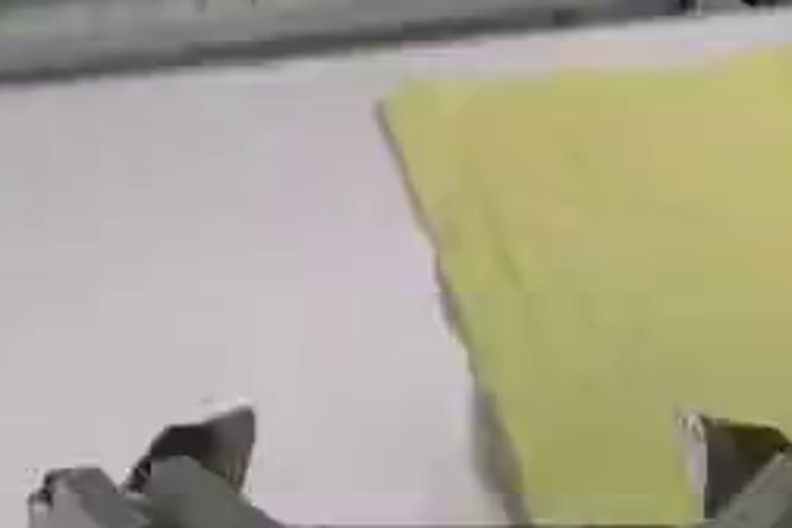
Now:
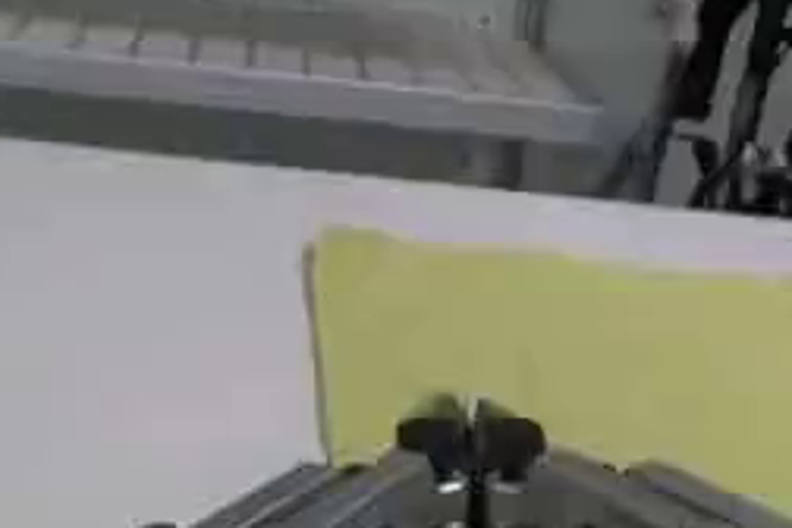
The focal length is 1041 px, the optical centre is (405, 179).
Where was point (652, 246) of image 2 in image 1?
[671, 50]
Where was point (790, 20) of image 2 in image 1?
out of view
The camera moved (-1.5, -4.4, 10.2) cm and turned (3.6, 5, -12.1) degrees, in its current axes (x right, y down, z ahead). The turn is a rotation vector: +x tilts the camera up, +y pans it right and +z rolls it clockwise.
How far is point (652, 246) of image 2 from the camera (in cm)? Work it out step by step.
Same point in image 1: (671, 50)
Lens distortion: small
Without the rotation = (671, 50) rotated by (-3.6, -5, 12.1) degrees = (590, 165)
Parallax in y = 165 - 246 = -81 px
Pixels from centre = 165 - 179 = -14 px
Depth = (focal length · move down - pixels from centre · move ahead) / parallax = (1041 · (-4.4) - (-14) · 10.2) / (-81) = (-4580.4 - (-142.8)) / (-81) = -4437.6 / (-81) = 54.8 cm
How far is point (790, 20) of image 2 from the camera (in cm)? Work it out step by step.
Same point in image 1: out of view, so can't triangulate
Depth by eye ≈ 119.0 cm
